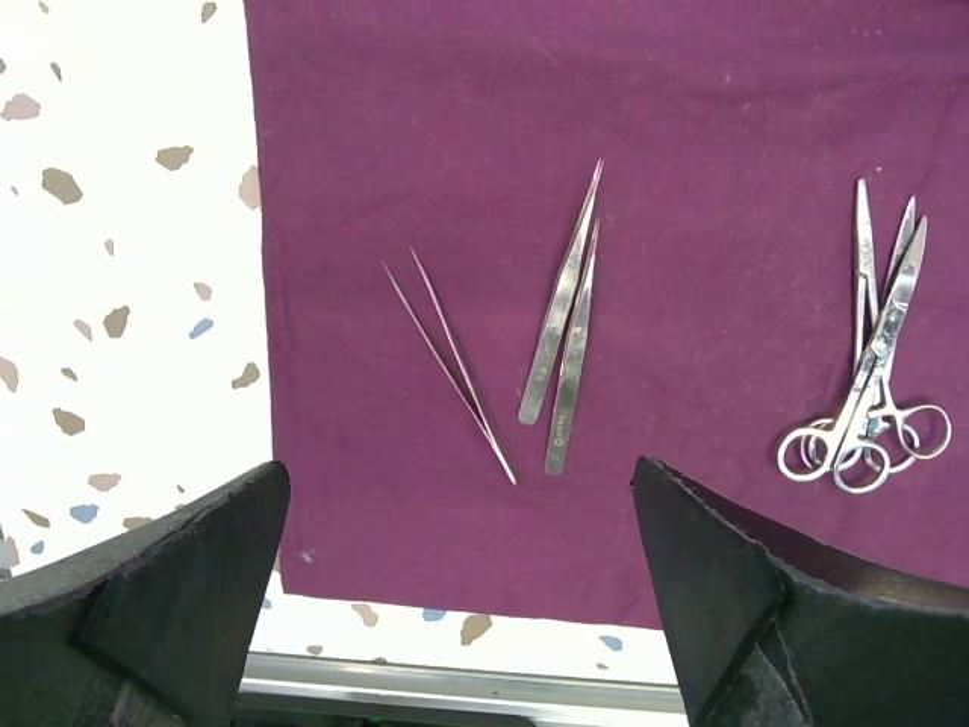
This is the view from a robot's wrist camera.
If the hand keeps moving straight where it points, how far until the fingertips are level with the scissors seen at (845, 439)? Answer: 3.4 inches
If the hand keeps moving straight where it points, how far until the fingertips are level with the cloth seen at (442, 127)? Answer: 7.1 inches
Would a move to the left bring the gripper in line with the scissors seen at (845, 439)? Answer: nope
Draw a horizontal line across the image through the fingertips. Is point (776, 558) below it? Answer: yep
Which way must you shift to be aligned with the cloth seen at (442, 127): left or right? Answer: left
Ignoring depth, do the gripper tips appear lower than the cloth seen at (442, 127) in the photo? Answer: yep
